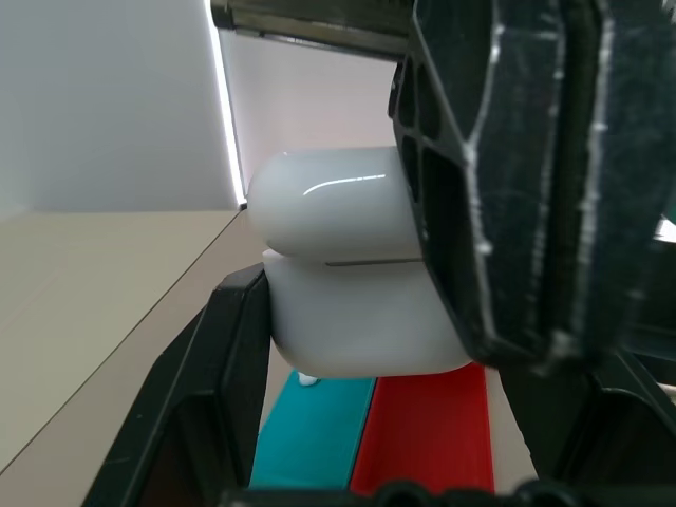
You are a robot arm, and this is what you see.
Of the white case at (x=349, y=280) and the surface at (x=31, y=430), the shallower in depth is the white case at (x=349, y=280).
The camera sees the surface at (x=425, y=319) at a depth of 8.5 cm.
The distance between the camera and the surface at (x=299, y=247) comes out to 7.3 cm.
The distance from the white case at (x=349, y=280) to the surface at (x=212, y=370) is 3.3 cm.
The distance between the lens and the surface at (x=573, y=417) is 6.3 cm.
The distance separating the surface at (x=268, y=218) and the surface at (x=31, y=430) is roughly 31.6 cm.
